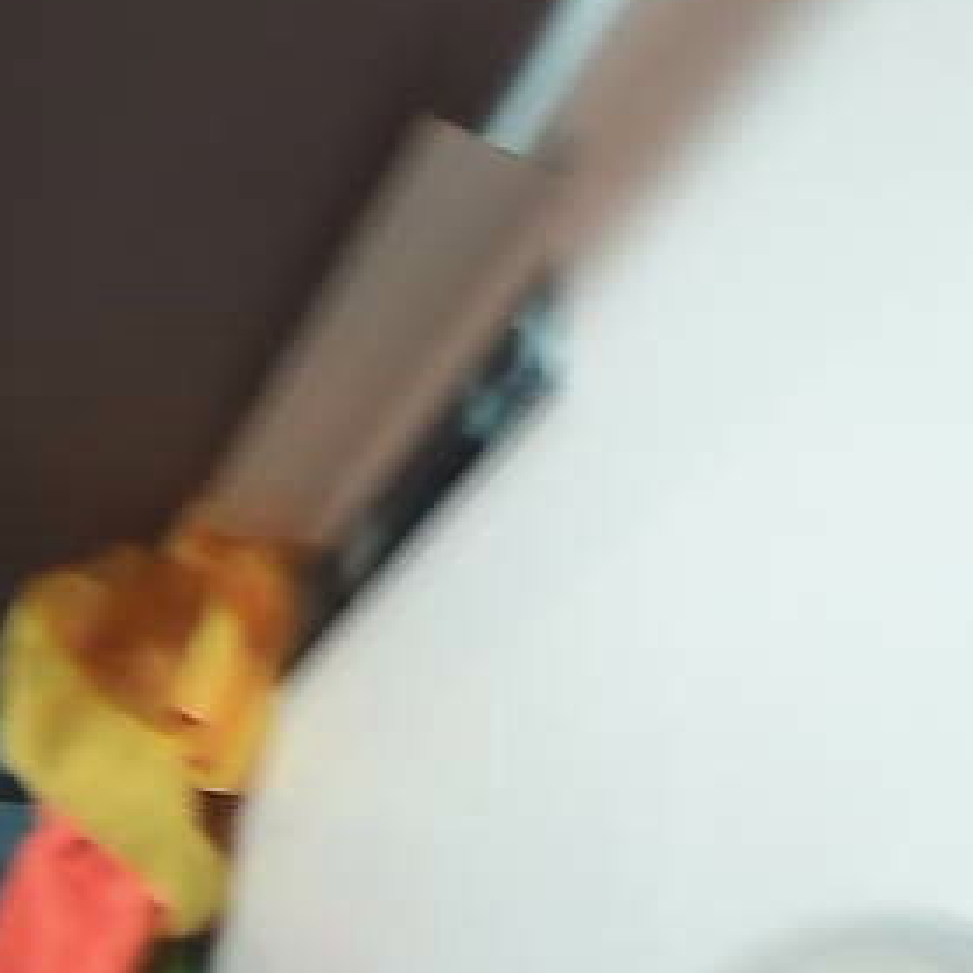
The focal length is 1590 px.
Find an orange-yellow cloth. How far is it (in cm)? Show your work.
Position in the image: (138, 659)
Endpoints: (93, 839), (175, 532)
Apparent size = sqrt((175 - 93)^2 + (839 - 532)^2) = 318 px
Real size ≈ 17.8 cm
Depth = focal length * real size / apparent size = 1590 * 17.8 / 318 = 89.0 cm
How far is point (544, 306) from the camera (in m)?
0.586
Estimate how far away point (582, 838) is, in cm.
46.1
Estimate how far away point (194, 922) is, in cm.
83.2
